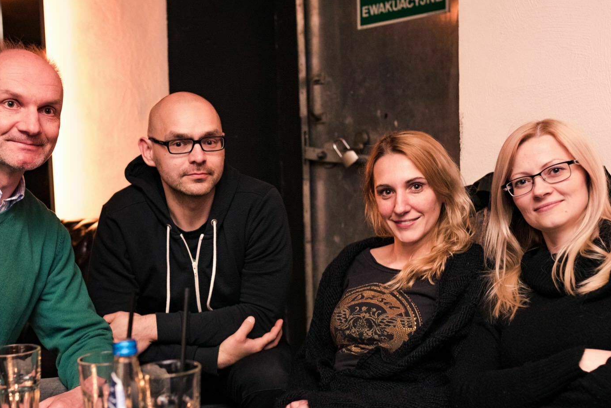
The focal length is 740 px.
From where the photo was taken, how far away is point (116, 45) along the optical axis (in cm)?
379

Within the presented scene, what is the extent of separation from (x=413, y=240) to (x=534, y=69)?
0.74 m

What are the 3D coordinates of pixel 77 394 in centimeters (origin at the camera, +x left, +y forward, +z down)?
(53, 171, 44)

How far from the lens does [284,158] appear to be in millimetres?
4058

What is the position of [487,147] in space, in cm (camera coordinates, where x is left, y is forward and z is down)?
(-61, 250, -19)

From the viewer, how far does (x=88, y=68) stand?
3.74m

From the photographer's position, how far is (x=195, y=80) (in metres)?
3.81

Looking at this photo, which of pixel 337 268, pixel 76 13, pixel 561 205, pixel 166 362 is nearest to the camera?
pixel 166 362

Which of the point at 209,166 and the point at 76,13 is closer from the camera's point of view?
the point at 209,166

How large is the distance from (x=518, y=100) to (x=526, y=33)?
21cm

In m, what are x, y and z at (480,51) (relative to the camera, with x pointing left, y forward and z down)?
(-0.58, 2.52, -0.51)

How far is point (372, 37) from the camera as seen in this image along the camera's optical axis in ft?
12.0

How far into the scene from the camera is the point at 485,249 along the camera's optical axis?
82.1 inches

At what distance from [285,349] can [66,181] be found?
1851 millimetres

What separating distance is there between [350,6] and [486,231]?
1977 millimetres

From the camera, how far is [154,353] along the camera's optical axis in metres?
2.34

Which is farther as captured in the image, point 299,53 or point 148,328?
point 299,53

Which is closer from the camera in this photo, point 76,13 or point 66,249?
point 66,249

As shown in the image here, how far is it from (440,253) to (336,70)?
1965mm

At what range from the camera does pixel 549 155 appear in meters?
1.89

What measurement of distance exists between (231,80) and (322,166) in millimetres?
656

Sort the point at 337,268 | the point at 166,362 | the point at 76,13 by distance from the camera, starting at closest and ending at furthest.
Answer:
the point at 166,362, the point at 337,268, the point at 76,13

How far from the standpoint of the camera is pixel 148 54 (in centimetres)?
379
